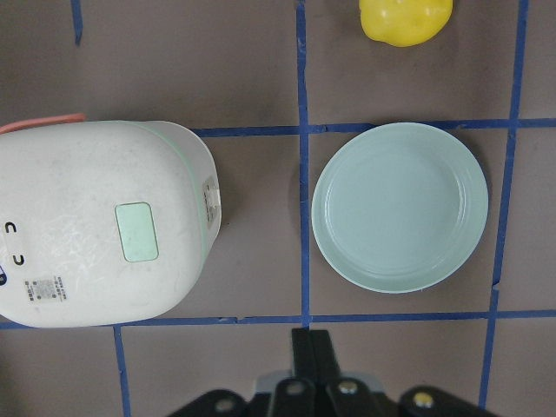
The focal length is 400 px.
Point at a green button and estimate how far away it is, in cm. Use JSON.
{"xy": [135, 225], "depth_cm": 30.0}
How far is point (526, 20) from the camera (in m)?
0.436
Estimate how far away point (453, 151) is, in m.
0.456
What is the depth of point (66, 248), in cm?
30.3
